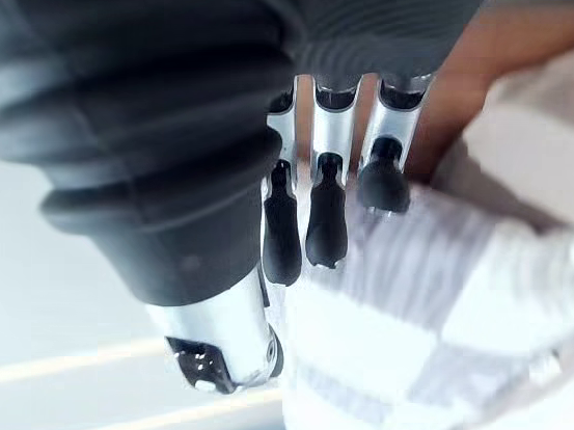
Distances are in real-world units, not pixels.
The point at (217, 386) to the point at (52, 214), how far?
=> 6.8 centimeters
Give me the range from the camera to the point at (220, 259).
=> 7.4 centimeters
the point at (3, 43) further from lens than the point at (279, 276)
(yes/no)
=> no
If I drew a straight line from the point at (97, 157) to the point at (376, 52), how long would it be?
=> 7.2 centimeters
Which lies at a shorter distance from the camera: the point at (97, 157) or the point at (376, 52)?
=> the point at (97, 157)
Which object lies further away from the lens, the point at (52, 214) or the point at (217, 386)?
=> the point at (217, 386)
